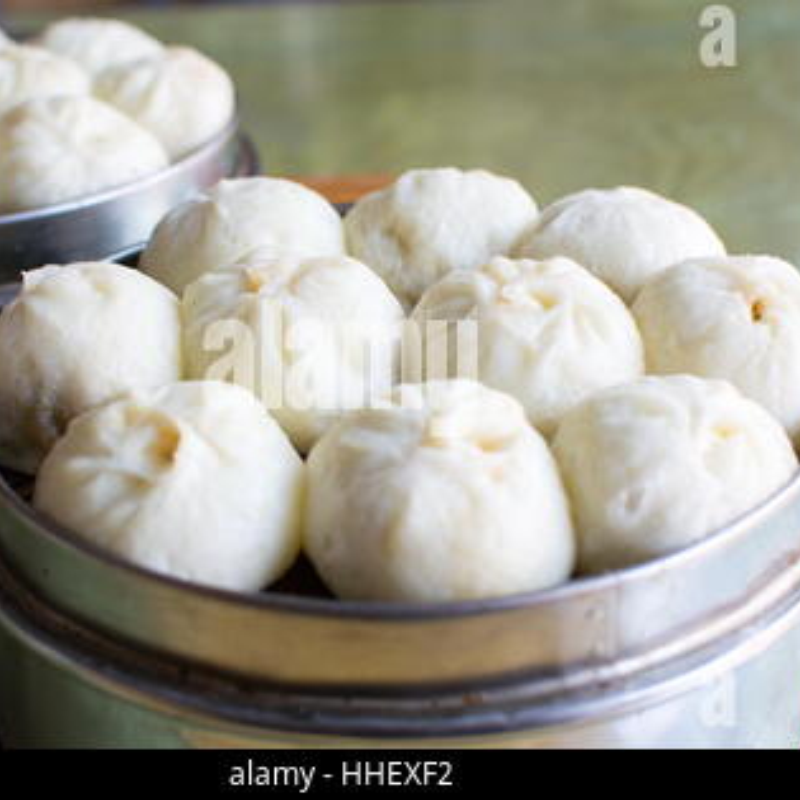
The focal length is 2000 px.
Q: Find which of the white dough at pixel (181, 486) and the surface at (605, 209) lies farther from the camera.
A: the surface at (605, 209)
Q: Who is nearer to the camera, the surface at (473, 316) or the surface at (140, 686)?
A: the surface at (140, 686)
Q: From the camera, how far is the surface at (105, 422)?
A: 0.486 m
